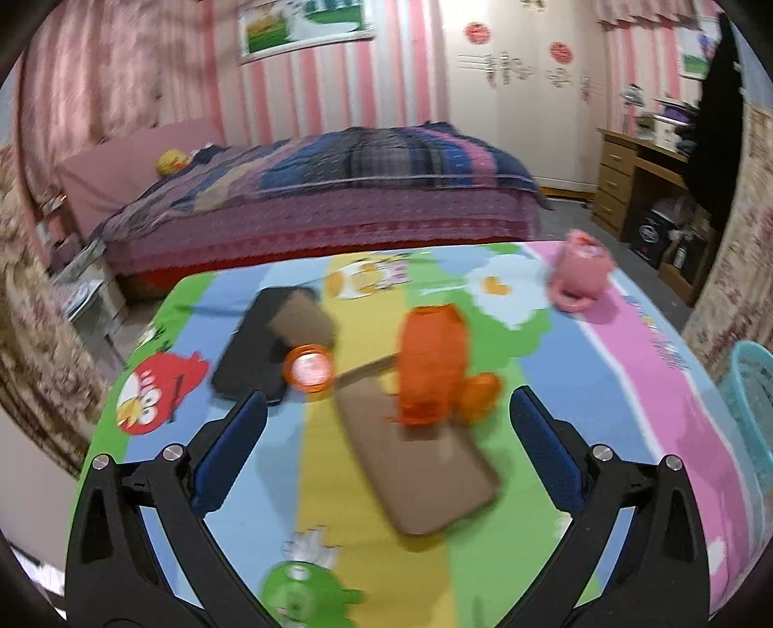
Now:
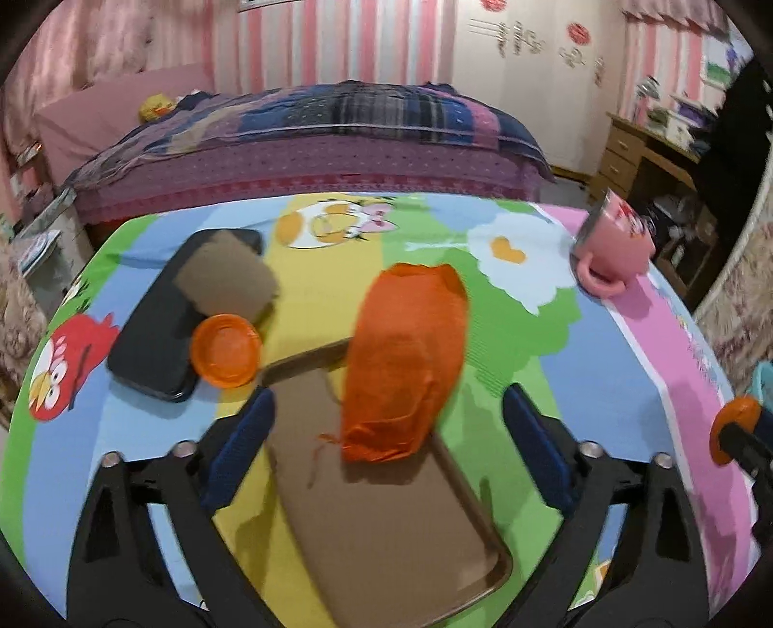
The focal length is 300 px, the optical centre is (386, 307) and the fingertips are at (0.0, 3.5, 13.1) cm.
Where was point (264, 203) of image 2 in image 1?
[308, 263]
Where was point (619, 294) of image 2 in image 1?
[588, 307]
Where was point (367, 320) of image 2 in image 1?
[403, 344]
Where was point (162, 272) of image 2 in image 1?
[244, 319]
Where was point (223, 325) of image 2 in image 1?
[305, 352]
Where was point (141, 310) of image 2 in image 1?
[234, 346]
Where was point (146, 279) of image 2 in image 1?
[228, 324]
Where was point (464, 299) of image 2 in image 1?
[463, 326]
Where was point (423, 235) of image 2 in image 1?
[433, 282]
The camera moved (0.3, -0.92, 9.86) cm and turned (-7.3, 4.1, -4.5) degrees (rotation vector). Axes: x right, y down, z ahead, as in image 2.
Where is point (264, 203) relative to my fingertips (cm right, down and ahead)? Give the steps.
Same point in image 1: (308, 263)
Lens distortion: too large to triangulate
Estimated depth: about 28.8 cm
Right of the camera: about -13.1 cm
Down from the camera: about -11.2 cm
From the fingertips = (right, down, depth) - fingertips = (-13.1, -11.2, 28.8) - (0.0, 3.5, 13.1) = (-13.1, -14.7, 15.7) cm
Between the fingers? no
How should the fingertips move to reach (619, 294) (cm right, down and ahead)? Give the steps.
Same point in image 1: (588, 307)
Lens distortion: too large to triangulate
Estimated depth: about 22.0 cm
Right of the camera: about 22.1 cm
Down from the camera: about -1.2 cm
From the fingertips = (right, down, depth) - fingertips = (22.1, -1.2, 22.0) - (0.0, 3.5, 13.1) = (22.1, -4.7, 8.9) cm
Between the fingers? no
